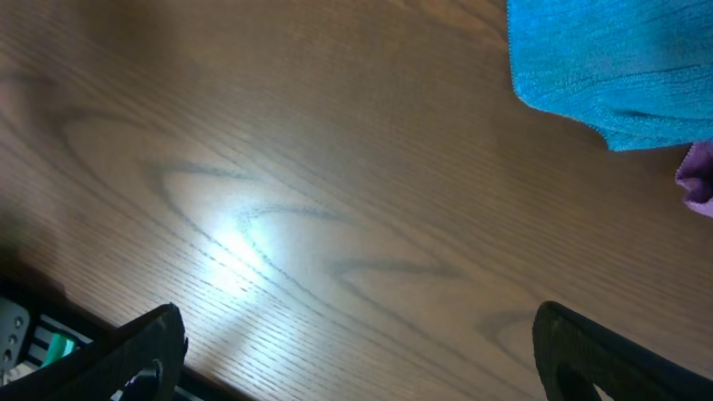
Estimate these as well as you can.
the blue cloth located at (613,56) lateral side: Right.
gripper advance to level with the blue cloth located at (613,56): 8 in.
